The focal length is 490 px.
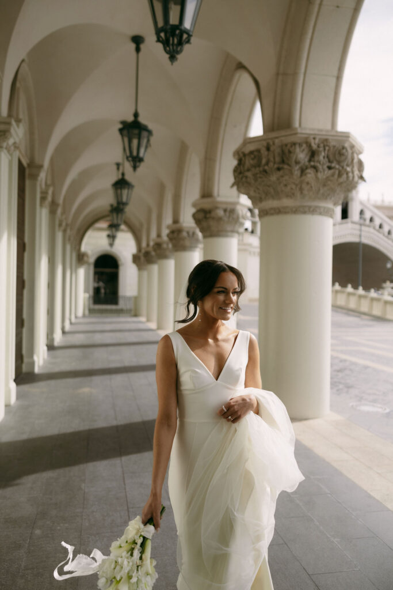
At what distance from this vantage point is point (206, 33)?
6754 mm

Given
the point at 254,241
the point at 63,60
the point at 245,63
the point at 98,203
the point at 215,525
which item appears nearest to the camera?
the point at 215,525

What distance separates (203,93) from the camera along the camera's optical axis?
8.90 meters

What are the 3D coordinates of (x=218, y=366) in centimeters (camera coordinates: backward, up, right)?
(-209, -31, 9)

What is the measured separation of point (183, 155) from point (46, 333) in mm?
5737

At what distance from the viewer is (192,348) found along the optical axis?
2.06m

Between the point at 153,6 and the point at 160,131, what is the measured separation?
9.09 metres

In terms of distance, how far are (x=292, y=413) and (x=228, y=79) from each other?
5699 millimetres

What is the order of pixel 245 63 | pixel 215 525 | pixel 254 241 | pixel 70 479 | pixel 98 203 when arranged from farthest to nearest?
pixel 254 241
pixel 98 203
pixel 245 63
pixel 70 479
pixel 215 525

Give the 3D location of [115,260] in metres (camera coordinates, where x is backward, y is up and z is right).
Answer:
(-42.41, 2.98, -7.01)

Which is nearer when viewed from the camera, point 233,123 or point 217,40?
point 217,40

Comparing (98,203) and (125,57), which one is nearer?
(125,57)

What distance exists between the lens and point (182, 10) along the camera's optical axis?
3.38 metres

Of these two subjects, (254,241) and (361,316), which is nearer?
(361,316)

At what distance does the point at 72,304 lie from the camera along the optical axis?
2339 centimetres

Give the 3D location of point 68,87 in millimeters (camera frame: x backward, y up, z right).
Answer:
(-8773, 3722, -2309)

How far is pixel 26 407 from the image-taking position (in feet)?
21.0

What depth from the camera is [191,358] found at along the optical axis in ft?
6.60

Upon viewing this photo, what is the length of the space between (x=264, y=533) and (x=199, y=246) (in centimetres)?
1225

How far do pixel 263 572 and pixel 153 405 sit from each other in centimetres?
456

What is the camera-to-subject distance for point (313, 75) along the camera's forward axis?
225 inches

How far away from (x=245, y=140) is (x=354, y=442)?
368 centimetres

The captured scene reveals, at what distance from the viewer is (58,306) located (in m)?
13.7
